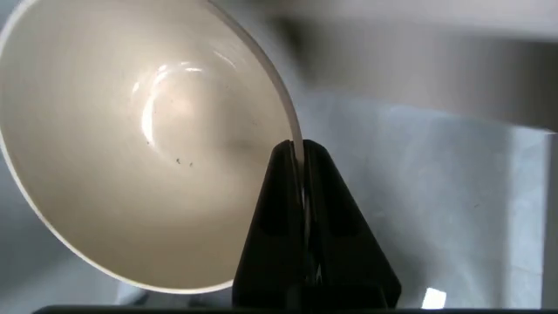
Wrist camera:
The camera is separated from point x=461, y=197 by 55.6 centimeters.
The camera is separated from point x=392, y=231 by 60.3 centimeters.
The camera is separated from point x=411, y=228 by 59.0 centimeters.
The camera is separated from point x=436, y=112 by 49.4 centimeters.
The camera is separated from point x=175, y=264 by 16.7 centimeters.
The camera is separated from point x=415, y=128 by 52.3 centimeters.
